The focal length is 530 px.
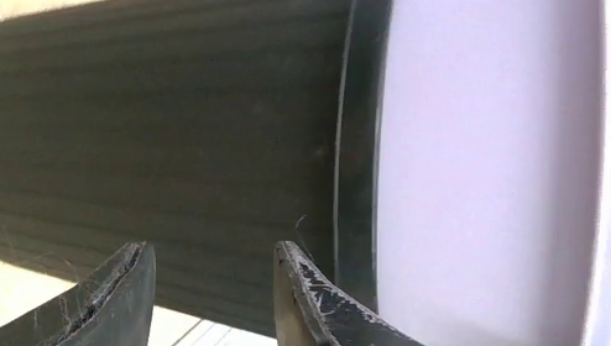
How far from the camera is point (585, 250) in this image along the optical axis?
0.579 feet

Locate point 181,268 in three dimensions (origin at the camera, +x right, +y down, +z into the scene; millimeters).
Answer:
(-56, 43, 236)

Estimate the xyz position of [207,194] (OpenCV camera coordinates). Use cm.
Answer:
(-4.1, 0.9, 21.9)

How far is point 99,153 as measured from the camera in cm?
23.9

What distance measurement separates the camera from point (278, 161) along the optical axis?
0.679 ft

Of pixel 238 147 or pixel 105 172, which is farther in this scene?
pixel 105 172

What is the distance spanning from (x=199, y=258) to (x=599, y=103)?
15.8 centimetres

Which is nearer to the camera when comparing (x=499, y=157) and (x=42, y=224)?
(x=499, y=157)

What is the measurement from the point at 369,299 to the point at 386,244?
0.020m

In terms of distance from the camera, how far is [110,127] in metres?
0.237

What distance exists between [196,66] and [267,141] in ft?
0.160

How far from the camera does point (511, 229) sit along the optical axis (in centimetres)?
18.2

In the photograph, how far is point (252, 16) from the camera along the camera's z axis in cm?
22.3

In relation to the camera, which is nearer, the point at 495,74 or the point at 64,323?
the point at 64,323

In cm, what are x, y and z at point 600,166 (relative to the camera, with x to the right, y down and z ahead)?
(8.9, -0.2, 17.3)

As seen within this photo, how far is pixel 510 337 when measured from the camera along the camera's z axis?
185 mm

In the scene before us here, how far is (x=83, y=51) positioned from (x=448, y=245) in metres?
0.194

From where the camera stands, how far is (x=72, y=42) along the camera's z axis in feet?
0.863

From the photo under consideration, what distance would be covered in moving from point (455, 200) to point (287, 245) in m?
0.072

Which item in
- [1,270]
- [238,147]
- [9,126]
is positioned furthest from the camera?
[1,270]

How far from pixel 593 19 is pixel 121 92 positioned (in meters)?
0.184

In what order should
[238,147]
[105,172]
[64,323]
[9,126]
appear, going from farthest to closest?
[9,126], [105,172], [238,147], [64,323]

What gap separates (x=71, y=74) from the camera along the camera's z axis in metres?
0.253
